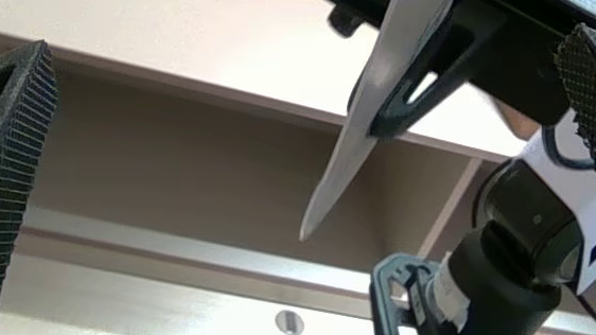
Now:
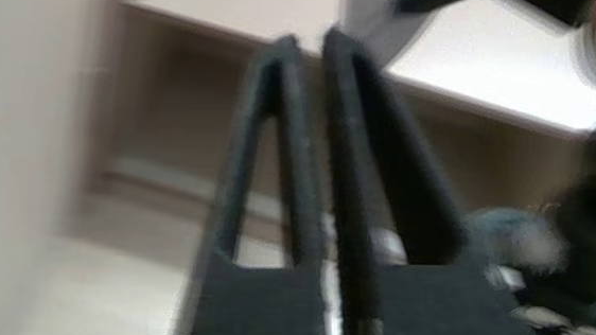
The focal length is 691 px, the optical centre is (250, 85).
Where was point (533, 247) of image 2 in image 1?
[449, 296]
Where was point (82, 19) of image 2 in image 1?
out of view
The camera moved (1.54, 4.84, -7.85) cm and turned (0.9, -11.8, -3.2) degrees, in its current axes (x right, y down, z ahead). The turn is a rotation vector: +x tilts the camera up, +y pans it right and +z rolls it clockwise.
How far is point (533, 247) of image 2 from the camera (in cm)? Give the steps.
Match in image 1: (449, 296)
Lens distortion: small
Without the rotation = (449, 296) rotated by (-0.9, 11.8, 3.2) degrees = (603, 343)
Disparity in y = 343 - 247 = 96 px
Pixels from centre = 343 - 85 = 258 px
Depth = (focal length × move down - pixels from centre × move ahead) / disparity = (691 × 4.84 - 258 × (-7.85)) / 96 = (3344.44 - (-2025.3)) / 96 = 5369.74 / 96 = 55.9 cm
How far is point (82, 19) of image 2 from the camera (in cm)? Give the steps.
Match in image 1: out of view, so can't triangulate
Depth ≈ 94.5 cm
